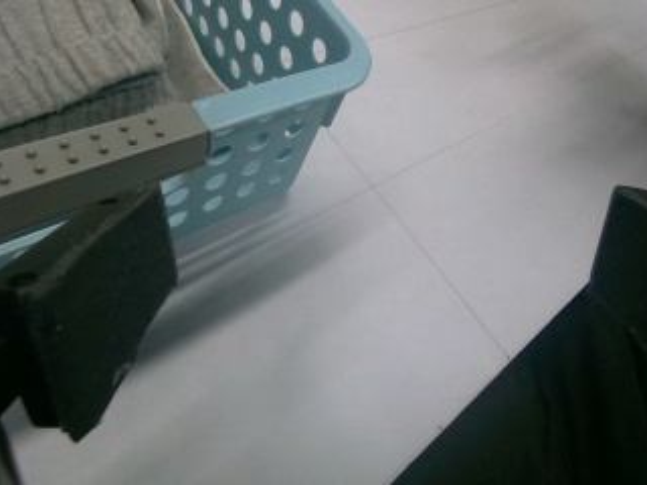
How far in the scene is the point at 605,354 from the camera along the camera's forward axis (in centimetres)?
26.3

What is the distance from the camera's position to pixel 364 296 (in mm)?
194

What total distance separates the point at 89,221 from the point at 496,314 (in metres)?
0.188

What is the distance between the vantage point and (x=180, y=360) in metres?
0.163

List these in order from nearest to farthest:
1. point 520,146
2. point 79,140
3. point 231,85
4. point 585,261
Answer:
point 79,140 < point 231,85 < point 585,261 < point 520,146

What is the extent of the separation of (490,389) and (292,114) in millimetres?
152

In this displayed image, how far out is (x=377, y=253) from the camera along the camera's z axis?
20.6cm

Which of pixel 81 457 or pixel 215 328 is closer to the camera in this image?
pixel 81 457

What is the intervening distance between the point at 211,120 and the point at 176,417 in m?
0.102

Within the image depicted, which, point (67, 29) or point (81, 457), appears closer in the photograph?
point (81, 457)

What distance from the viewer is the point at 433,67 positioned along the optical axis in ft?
0.937

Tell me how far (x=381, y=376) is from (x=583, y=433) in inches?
6.43

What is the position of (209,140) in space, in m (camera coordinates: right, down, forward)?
(-0.029, -0.026, 0.115)

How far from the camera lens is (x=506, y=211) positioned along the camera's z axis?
241 millimetres

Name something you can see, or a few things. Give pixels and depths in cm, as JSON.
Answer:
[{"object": "cloth", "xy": [27, 61], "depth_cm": 15.7}]

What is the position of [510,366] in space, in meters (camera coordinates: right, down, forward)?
(0.091, 0.060, 0.205)

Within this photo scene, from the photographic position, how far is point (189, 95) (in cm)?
20.1

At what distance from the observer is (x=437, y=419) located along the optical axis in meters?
0.176
